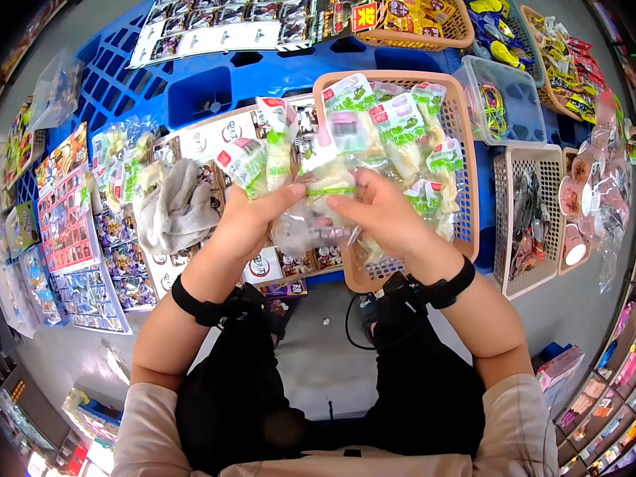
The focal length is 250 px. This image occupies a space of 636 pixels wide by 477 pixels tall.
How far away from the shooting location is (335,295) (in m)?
0.62

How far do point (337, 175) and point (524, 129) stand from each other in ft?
1.78

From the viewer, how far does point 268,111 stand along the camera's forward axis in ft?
0.59

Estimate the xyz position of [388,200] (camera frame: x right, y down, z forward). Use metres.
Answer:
(0.070, -0.038, 0.234)

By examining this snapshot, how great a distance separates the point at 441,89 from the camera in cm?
32.3

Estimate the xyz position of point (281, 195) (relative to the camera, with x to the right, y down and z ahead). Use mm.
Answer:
(-35, -41, 228)

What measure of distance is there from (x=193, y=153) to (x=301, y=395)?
2.432 feet

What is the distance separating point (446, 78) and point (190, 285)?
18.65 inches

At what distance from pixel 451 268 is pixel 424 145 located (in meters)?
0.23

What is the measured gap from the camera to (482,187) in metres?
0.43

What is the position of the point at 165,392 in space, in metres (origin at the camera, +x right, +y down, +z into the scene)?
(-0.173, 0.169, 0.192)

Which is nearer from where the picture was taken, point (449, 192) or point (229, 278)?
point (229, 278)

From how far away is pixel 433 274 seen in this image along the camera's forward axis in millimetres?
236

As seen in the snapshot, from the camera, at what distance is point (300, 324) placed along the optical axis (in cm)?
63.3

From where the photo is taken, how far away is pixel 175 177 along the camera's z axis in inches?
13.59

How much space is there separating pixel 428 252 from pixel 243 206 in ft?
0.62

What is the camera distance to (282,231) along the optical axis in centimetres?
43.0

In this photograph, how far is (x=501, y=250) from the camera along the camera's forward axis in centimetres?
42.9

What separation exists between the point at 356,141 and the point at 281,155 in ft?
0.25

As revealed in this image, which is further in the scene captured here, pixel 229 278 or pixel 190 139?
pixel 190 139
